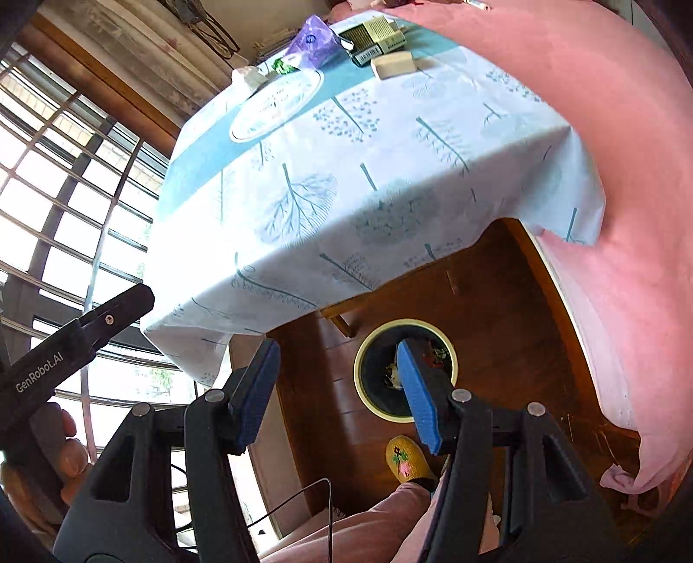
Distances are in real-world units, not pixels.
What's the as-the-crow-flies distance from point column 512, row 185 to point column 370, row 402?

542 millimeters

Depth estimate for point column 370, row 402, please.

577 millimeters

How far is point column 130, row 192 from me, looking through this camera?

684 millimeters

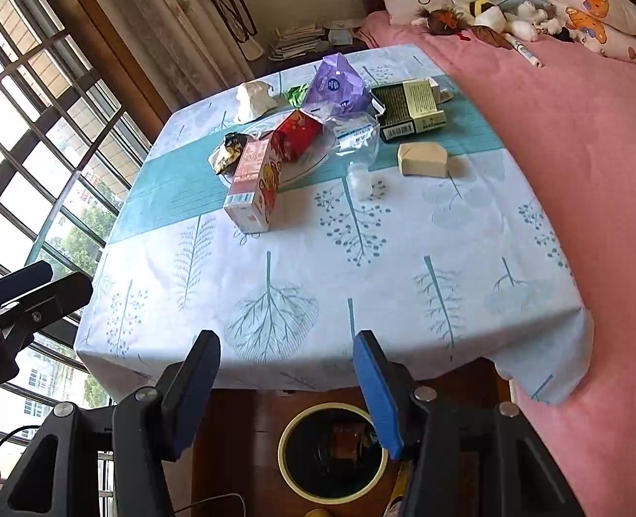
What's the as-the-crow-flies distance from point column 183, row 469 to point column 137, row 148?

1119 millimeters

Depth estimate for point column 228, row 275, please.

339 millimeters

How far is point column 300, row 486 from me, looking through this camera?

531 millimeters

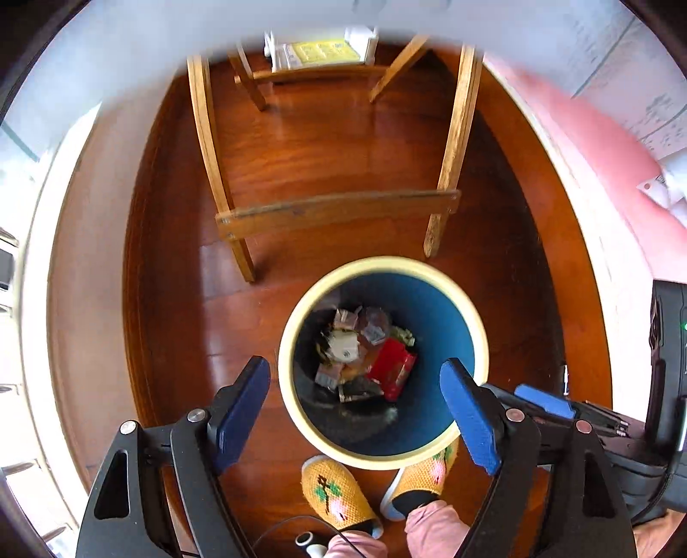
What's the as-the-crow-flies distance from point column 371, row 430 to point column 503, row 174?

789 millimeters

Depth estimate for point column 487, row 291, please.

588 millimeters

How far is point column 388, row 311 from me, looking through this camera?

461 millimeters

